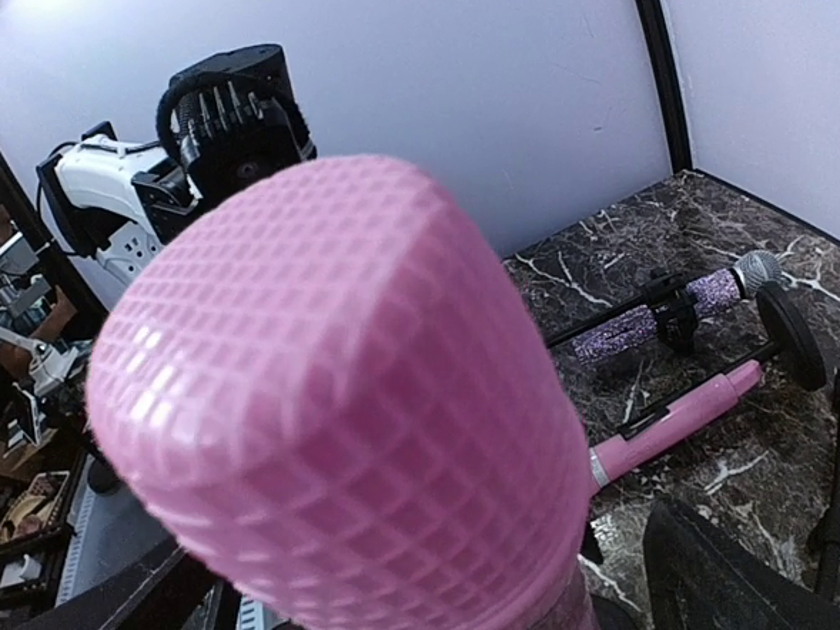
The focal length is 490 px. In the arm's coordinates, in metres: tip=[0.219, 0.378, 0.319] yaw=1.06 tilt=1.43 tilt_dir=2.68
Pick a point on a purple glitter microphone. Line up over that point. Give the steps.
Purple glitter microphone: at (723, 288)
Spot straight below the gripper: below the image
Offset right in the image ≈ 0.212 m
Offset up in the image ≈ 0.311 m
Image right, in the arm's axes = (cos(yaw), sin(yaw)) = (cos(1.06), sin(1.06)) = (0.489, 0.872)
Image up, in the arm's axes = (-sin(yaw), cos(yaw)) = (-0.872, 0.489)
Move = offset right × image right + offset up × image up = 0.212 × (0.489, 0.872) + 0.311 × (-0.872, 0.489) = (-0.168, 0.337) m
New position = tip + move = (0.219, 0.378) + (-0.168, 0.337) = (0.051, 0.715) m
Length of the move = √((-0.168)² + 0.337²) = 0.377 m
Lined up before the move (within 0.02 m)? 0.377 ≥ 0.02, so no
